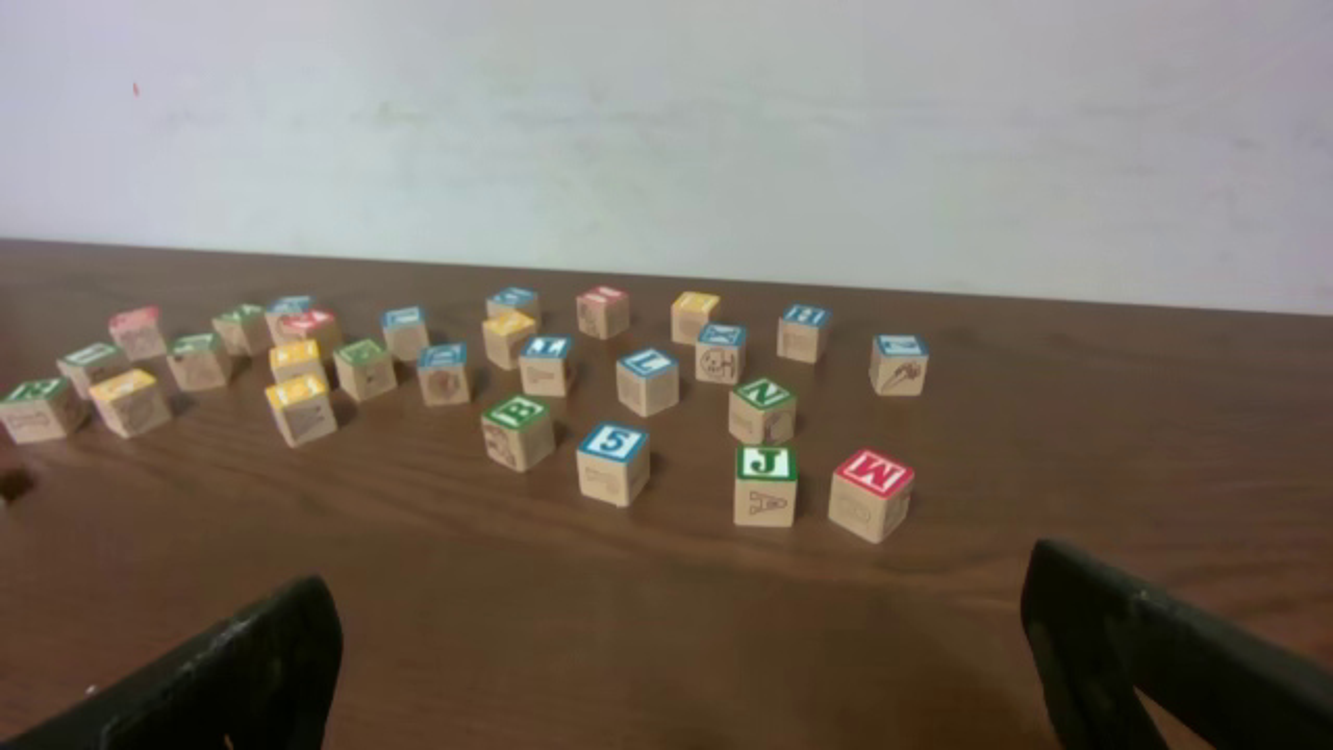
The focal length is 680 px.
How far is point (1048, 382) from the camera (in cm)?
45.6
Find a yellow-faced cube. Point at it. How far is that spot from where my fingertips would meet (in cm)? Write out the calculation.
Where the fingertips would meet: at (658, 620), depth ≈ 9.5 cm
Yellow-faced cube: at (128, 396), depth ≈ 42.7 cm
Ahead = object depth − fingertip depth = 42.7 − 9.5 = 33.2 cm
Right of the fingertips ≈ -33.9 cm
Down from the fingertips ≈ -1.9 cm
Distance = √(ahead² + right² + down²) = √(33.2² + (-33.9)² + (-1.9)²) = 47.5 cm
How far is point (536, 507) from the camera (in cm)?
36.7
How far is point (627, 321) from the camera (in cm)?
54.1
